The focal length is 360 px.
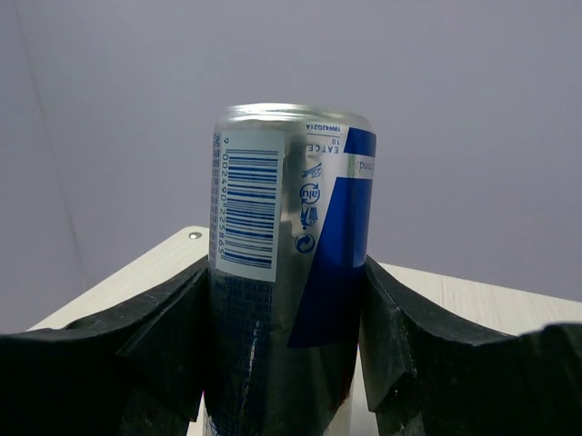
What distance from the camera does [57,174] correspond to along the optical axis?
2.045ft

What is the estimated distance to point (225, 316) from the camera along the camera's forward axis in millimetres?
104

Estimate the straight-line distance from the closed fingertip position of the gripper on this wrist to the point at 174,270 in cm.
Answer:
15.4

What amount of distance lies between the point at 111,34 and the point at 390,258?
49.6 centimetres

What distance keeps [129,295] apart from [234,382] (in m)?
0.167

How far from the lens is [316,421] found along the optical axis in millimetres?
106

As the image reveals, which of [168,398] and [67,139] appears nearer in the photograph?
[168,398]

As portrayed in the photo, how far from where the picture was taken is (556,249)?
42.1 cm

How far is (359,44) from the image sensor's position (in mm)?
404

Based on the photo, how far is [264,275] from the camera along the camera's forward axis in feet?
0.325

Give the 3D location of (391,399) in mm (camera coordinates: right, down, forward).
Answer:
(21, 41, 80)

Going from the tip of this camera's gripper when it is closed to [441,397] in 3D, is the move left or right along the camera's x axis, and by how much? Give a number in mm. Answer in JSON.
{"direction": "right", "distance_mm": 29}

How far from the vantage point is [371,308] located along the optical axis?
0.338ft

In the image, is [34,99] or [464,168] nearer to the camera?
[464,168]

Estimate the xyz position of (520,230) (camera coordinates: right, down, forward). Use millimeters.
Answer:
(266, 17, 425)

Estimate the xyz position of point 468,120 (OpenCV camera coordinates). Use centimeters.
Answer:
(19.2, -10.8, 40.0)

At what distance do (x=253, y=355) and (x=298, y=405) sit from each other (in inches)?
0.80

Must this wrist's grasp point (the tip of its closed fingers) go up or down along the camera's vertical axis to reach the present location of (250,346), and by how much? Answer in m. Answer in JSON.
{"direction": "down", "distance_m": 0.018}

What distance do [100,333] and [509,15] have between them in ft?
1.450

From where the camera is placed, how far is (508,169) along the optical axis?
406 mm

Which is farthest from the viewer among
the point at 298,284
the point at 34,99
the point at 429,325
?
the point at 34,99

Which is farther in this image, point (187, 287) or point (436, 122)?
point (436, 122)

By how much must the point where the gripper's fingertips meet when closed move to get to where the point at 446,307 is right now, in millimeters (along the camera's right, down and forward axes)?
(108, 45, 98)

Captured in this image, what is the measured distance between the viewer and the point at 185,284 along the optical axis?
10.5cm

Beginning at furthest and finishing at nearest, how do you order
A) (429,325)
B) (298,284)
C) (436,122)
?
1. (436,122)
2. (298,284)
3. (429,325)

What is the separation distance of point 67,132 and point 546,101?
675 millimetres

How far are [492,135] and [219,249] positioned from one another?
0.392 m
